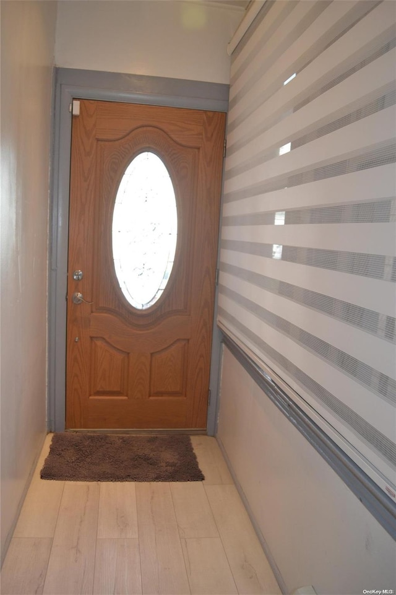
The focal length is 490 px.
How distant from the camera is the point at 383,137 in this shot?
1.27m

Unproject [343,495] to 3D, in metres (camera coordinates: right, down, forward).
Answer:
(0.44, 0.60, 1.49)

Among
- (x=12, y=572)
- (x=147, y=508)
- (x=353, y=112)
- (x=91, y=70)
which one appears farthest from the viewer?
(x=91, y=70)

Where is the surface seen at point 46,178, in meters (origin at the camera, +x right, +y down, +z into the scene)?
(-0.91, -0.71, 2.94)

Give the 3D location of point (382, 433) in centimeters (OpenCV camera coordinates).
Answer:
(46, 34, 124)

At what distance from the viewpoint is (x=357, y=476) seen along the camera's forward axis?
1.35 meters

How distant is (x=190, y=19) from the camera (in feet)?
10.3

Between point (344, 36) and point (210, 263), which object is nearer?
point (344, 36)

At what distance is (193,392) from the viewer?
3.47 metres

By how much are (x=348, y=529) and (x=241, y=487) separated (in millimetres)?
1326

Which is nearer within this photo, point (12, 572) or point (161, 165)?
point (12, 572)

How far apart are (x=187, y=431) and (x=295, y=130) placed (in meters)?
2.29

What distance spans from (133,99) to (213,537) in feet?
8.46

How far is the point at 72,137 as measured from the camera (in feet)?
10.2

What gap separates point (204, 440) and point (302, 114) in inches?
91.1

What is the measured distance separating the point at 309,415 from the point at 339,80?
3.62 feet

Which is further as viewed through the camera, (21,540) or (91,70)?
(91,70)

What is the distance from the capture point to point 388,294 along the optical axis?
4.03 ft

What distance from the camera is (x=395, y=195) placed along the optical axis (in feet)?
3.96

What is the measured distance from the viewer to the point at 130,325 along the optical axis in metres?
3.35

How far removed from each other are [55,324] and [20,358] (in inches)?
37.0

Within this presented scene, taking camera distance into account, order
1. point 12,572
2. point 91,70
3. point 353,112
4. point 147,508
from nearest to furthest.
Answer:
point 353,112
point 12,572
point 147,508
point 91,70

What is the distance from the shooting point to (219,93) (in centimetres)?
322
